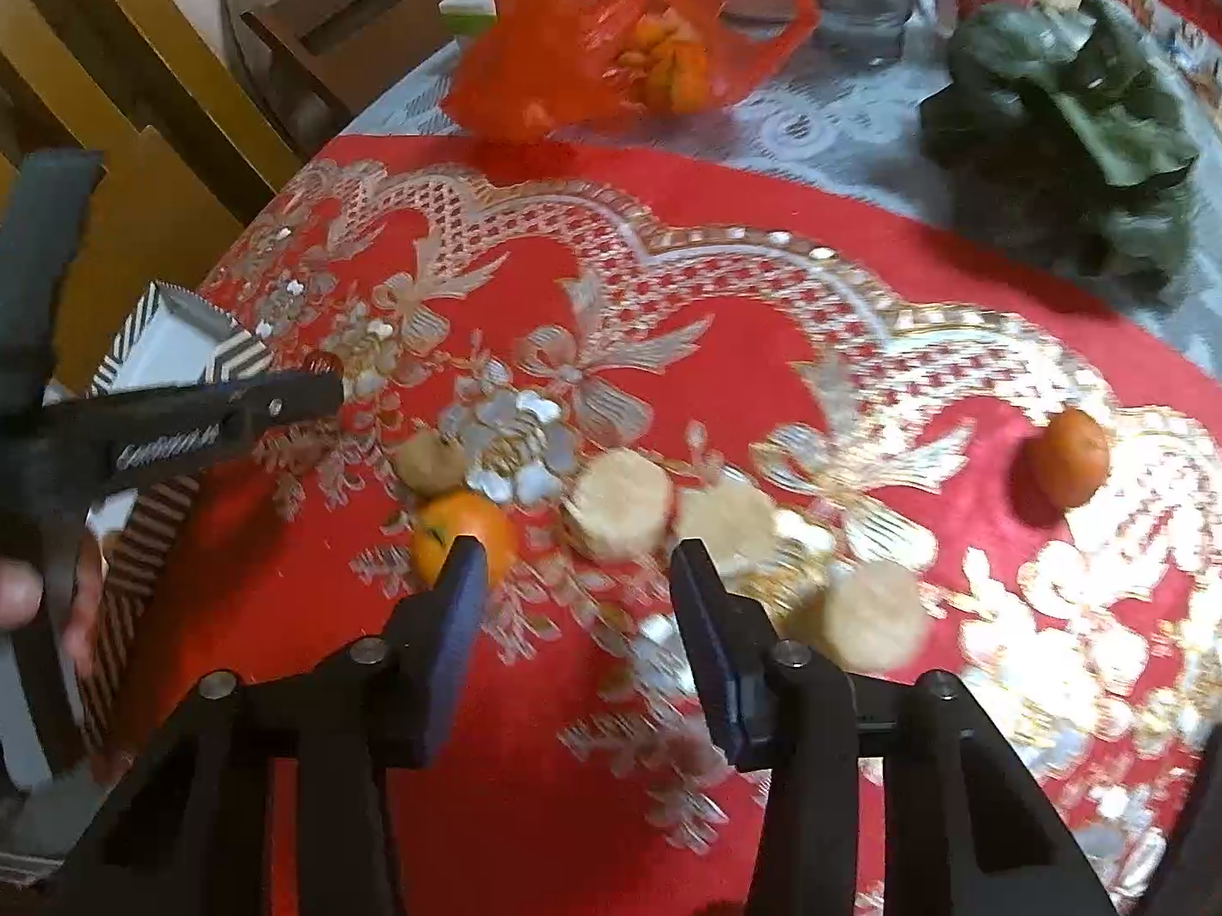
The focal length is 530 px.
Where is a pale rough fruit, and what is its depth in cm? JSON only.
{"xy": [618, 505], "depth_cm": 15.7}
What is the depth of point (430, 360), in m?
0.234
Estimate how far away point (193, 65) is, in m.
0.516
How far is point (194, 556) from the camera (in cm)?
23.0
